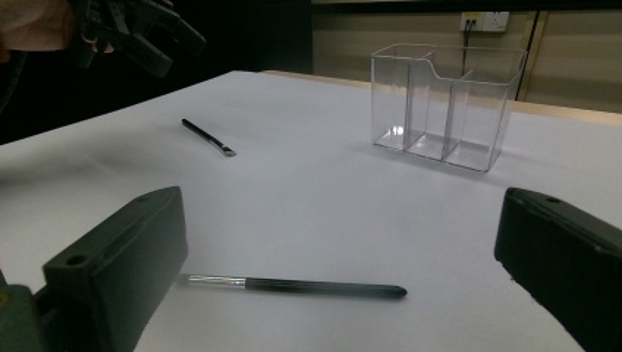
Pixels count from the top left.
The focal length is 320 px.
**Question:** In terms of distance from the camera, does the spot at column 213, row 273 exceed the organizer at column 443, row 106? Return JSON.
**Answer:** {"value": false}

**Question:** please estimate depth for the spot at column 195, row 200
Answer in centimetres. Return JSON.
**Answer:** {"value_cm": 30.7}

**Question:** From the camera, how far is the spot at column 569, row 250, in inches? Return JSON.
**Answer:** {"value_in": 2.7}

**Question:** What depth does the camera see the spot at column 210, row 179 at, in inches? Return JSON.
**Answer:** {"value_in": 13.3}

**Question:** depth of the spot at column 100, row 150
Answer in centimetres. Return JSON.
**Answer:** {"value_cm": 42.5}

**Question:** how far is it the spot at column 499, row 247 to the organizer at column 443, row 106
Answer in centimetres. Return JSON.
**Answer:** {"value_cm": 23.0}

